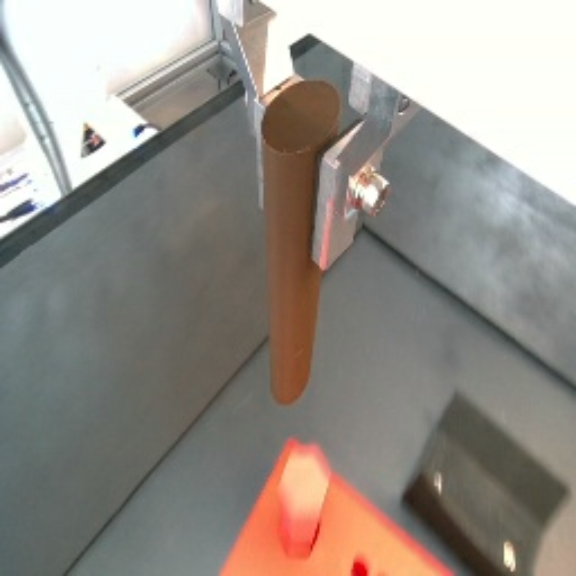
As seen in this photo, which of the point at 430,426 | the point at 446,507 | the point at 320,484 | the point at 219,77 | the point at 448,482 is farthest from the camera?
the point at 219,77

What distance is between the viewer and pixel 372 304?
0.49m

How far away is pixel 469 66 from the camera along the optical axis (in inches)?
2.52

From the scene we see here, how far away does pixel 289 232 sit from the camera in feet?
0.43

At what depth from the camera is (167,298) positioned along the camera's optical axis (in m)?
0.39

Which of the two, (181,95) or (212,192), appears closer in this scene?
(212,192)

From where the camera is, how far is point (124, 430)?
363mm

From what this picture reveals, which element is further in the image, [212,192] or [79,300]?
[212,192]

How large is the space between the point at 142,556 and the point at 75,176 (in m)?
0.37

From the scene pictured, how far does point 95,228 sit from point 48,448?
0.16 metres

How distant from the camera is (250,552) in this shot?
0.30 meters

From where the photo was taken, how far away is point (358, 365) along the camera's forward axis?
444 millimetres

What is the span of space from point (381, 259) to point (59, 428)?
16.94 inches

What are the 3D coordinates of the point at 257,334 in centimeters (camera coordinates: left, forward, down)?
(3.0, 44.7, 4.2)

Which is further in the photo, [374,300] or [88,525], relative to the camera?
[374,300]

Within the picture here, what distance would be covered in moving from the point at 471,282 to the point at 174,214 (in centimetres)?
38.8

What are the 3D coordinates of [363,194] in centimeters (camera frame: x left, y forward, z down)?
(-2.6, 11.2, -2.3)

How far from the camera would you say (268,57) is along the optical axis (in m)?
0.12

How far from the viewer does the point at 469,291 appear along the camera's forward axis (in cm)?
47.4

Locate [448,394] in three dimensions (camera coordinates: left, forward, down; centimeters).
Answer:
(-20.3, 42.5, 9.5)

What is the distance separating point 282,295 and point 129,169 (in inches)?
10.96

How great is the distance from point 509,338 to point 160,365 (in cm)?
43.8

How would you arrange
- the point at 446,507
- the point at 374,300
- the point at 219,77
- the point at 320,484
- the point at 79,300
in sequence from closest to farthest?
the point at 320,484
the point at 446,507
the point at 79,300
the point at 374,300
the point at 219,77
